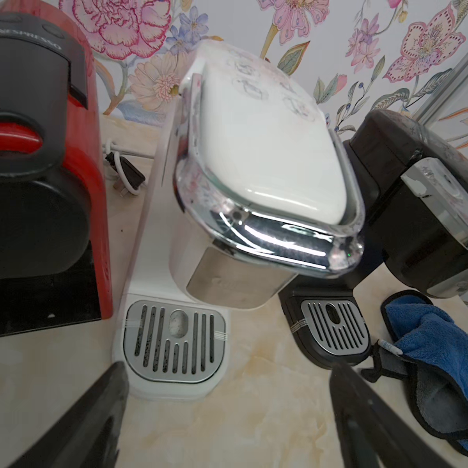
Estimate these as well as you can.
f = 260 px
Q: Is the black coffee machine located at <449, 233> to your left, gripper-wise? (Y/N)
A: N
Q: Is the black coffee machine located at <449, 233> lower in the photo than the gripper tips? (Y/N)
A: N
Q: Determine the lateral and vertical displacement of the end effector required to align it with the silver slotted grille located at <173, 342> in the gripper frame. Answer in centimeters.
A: Left: 5.7 cm; down: 12.3 cm
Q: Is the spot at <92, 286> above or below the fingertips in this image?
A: Above
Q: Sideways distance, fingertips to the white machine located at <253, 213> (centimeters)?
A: Right: 0.8 cm
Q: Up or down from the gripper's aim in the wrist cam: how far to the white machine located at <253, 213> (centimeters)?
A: Up: 4.8 cm
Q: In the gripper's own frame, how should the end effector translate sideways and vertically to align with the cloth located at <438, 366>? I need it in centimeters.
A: Right: 25.7 cm; down: 20.1 cm
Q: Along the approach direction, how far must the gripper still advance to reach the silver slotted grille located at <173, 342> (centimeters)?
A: Around 12.1 cm
